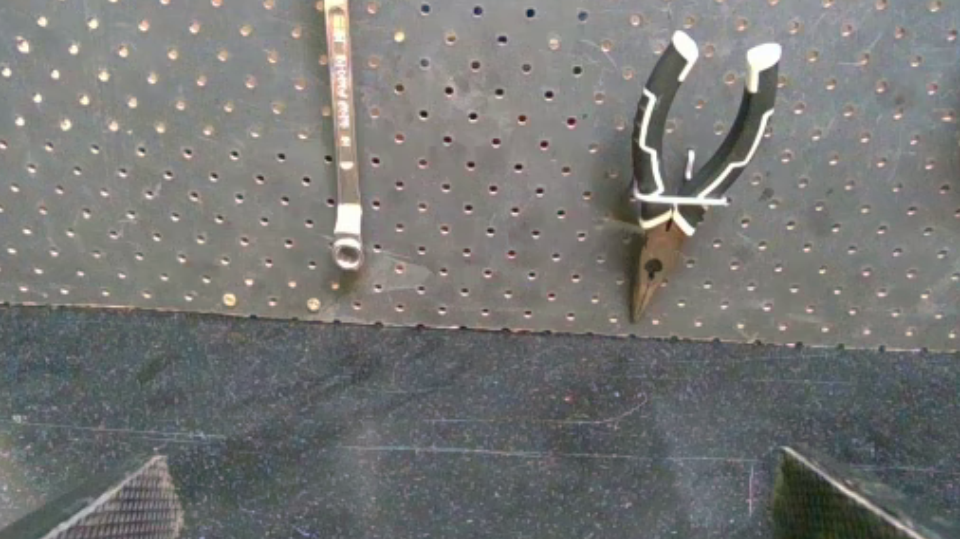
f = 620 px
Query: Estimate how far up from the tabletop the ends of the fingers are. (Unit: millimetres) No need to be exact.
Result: 150 millimetres.
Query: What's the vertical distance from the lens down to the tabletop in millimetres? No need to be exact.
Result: 230 millimetres.
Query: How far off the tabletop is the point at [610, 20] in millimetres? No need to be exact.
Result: 180 millimetres.
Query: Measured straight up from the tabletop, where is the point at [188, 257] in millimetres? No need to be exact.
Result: 39 millimetres.
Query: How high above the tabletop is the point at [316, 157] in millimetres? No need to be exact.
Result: 104 millimetres.
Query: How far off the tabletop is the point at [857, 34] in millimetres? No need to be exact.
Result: 179 millimetres.
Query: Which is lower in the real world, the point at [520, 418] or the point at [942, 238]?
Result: The point at [520, 418].
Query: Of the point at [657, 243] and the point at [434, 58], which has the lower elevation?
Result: The point at [657, 243].
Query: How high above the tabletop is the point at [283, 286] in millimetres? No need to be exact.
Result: 24 millimetres.
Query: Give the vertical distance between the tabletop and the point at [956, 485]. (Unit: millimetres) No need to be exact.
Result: 0 millimetres.
